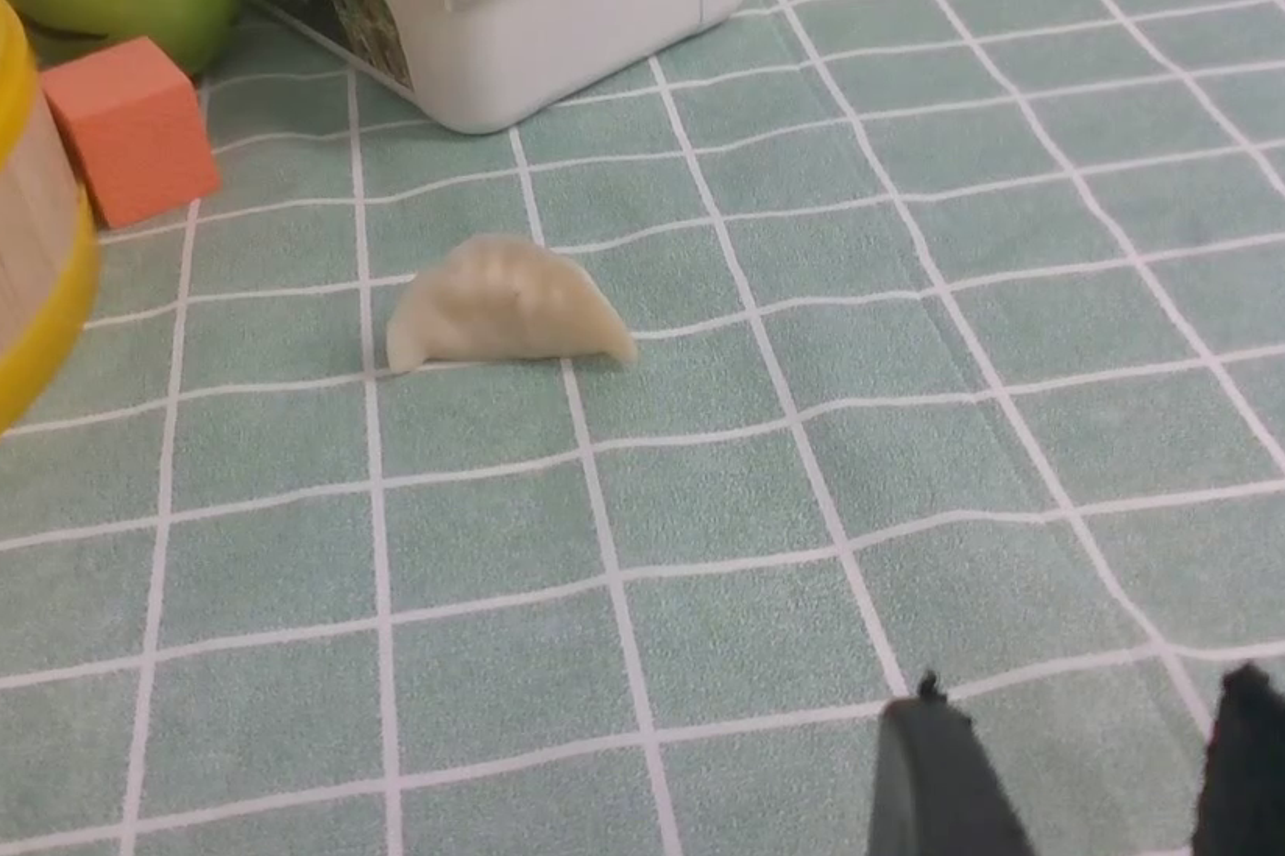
- How long is the dumpling located at (507, 303) from one end to the other?
Options: 10.7 cm | 22.8 cm | 5.0 cm
- 5.0 cm
- gripper aperture needed for the dumpling located at (507, 303)?
Options: 1.5 cm | 0.8 cm | 5.6 cm | 2.9 cm
- 2.9 cm
- Could you estimate how far the dumpling located at (507, 303) is from the camera?
Options: 33.4 cm | 17.0 cm | 8.6 cm
- 33.4 cm
